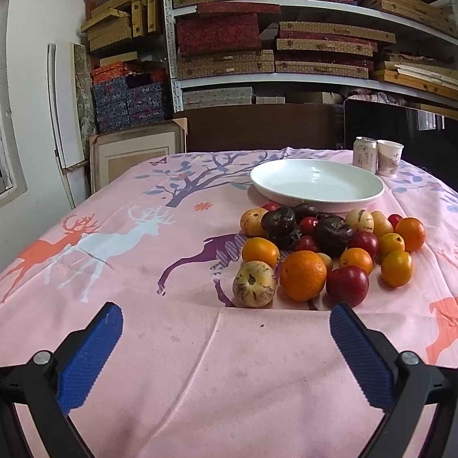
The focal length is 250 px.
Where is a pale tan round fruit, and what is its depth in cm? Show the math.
Pixel: (254, 283)
Opposite edges: (254, 260), (254, 307)
Span in the image = 307 - 260 = 47 px
Actual span ~ 4.1 cm
Depth = focal length * actual span / span in the image = 250 * 4.1 / 47 = 21.8 cm
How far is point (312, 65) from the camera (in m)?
1.066
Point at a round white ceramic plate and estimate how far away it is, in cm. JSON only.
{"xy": [336, 187], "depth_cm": 46.1}
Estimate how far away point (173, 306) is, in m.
0.234
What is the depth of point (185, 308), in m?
0.231
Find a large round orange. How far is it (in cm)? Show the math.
Pixel: (302, 276)
Opposite edges: (300, 301), (306, 250)
Span in the image = sqrt((306 - 300)**2 + (301 - 250)**2) = 51 px
Actual span ~ 4.6 cm
Depth = focal length * actual span / span in the image = 250 * 4.6 / 51 = 22.5 cm
